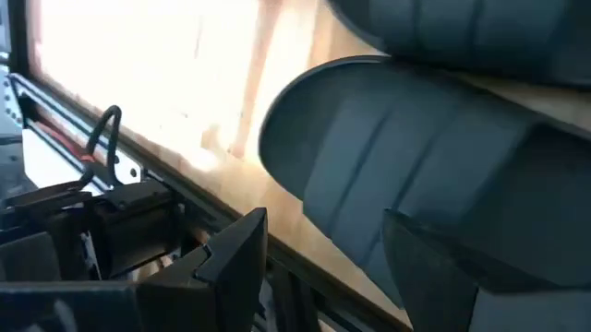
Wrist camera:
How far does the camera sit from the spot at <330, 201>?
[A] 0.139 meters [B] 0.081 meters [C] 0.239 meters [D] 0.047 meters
A
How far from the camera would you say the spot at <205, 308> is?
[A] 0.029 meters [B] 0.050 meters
B
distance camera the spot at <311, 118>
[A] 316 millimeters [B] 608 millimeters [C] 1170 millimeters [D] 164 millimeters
D
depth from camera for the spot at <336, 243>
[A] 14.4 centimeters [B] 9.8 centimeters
A
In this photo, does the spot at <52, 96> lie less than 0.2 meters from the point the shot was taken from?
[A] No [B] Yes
A
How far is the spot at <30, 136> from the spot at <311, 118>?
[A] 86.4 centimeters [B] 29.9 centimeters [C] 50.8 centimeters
C
